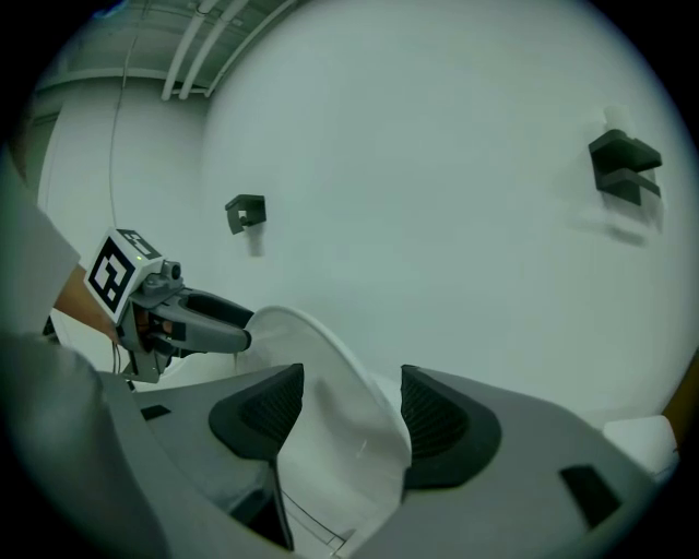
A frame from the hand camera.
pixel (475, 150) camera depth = 9.1 in.
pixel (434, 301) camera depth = 13.9 in.
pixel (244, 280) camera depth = 32.9 in.
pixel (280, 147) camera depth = 19.3 in.
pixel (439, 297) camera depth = 13.6 in.
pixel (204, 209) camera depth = 42.4 in.
